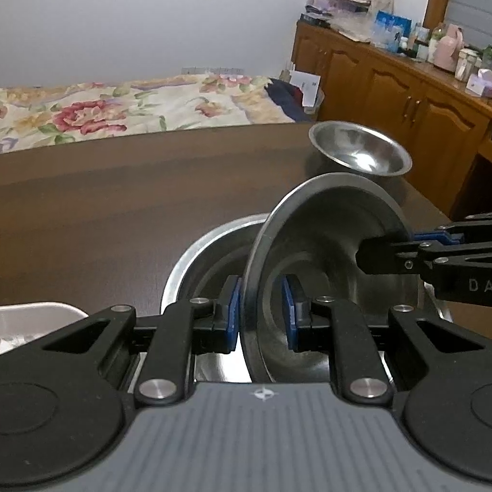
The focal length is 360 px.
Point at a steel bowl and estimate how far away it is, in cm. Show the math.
Location: (359, 148)
Edges: (309, 131), (411, 168)
Size in the image = sqrt((411 - 309)^2 + (168 - 131)^2) = 109 px
Real size: about 13.9 cm
Distance from the camera = focal length * real size / size in the image = 360 * 13.9 / 109 = 45.9 cm
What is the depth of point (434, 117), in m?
1.385
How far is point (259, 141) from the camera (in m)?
0.489
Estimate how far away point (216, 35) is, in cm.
212.7
